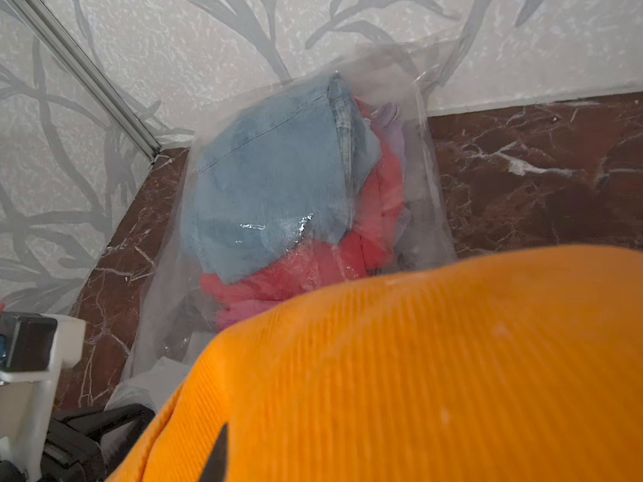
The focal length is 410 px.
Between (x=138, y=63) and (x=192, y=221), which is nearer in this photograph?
(x=192, y=221)

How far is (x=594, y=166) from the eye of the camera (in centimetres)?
47.9

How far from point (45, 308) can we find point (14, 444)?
0.56m

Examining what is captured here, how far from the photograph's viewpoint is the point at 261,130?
0.54 metres

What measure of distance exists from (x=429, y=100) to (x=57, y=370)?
1.865 feet

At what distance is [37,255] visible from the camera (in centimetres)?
69.0

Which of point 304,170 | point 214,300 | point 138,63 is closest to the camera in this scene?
point 304,170

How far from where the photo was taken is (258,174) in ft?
1.67

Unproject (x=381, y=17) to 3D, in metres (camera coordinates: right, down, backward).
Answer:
(0.079, -0.284, -0.542)

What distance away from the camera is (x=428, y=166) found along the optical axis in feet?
1.78

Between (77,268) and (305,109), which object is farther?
(77,268)

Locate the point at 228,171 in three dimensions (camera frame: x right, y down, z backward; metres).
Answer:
(-0.130, -0.090, -0.541)

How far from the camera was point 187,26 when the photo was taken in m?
0.62

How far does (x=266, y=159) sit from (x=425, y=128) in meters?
0.24

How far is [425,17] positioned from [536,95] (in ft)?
0.61

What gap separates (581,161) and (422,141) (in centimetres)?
17.8

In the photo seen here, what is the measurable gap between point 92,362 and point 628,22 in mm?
804

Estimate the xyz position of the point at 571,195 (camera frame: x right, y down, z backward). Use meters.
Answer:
(0.268, -0.049, -0.471)

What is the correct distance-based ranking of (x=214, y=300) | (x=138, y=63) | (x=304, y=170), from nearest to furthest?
(x=304, y=170), (x=214, y=300), (x=138, y=63)

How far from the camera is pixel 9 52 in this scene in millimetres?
622

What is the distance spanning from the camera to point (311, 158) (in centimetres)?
47.2

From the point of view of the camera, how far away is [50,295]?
71.5 cm

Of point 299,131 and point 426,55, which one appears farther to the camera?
point 426,55
